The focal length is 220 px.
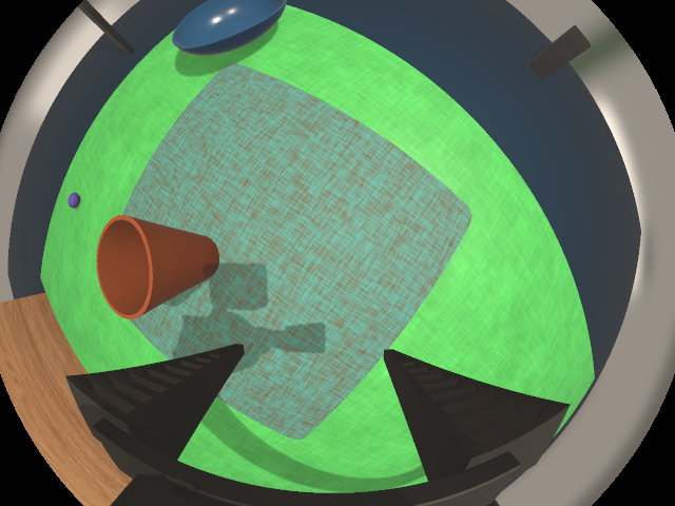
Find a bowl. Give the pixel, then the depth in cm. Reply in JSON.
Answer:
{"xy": [227, 28], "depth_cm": 18.7}

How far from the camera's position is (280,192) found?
0.689 ft

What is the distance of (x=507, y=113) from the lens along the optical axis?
0.98 metres

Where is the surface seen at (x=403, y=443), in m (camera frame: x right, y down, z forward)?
(0.097, 0.281, 0.235)

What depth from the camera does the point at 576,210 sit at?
104.9cm

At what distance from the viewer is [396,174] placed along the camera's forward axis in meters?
0.22

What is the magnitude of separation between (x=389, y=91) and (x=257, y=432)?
18.55 inches

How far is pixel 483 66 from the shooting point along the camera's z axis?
0.95 m

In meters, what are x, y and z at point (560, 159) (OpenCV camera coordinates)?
(1.780, -0.745, 1.022)

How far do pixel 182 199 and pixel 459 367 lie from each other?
391 mm

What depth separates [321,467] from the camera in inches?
9.04

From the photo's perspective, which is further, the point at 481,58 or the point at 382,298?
the point at 481,58

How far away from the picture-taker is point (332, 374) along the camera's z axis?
22.1 centimetres

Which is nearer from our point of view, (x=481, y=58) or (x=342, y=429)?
(x=342, y=429)

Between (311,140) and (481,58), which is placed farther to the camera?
(481,58)

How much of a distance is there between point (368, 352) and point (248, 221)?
0.18 m

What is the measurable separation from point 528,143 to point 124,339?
6.587ft

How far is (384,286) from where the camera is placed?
0.22 meters

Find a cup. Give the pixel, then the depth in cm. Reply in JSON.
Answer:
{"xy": [166, 258], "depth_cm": 11.2}
